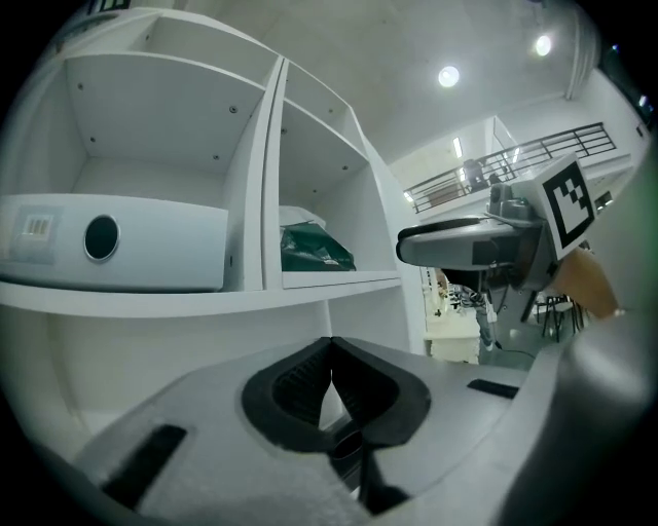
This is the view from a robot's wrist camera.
In camera coordinates, the green pack at (x=314, y=251) has a depth of 20.5 cm.
The camera is separated from point (x=441, y=168) by 301.0 cm.
The camera is separated from point (x=391, y=227) by 33.4 cm.
Point (x=391, y=291) sits deeper in the scene than point (x=254, y=234), by 20.8 cm.
